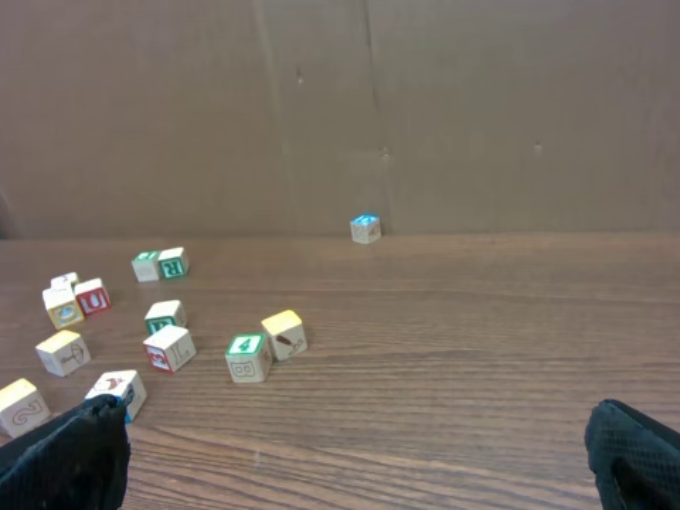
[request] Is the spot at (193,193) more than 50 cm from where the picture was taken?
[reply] yep
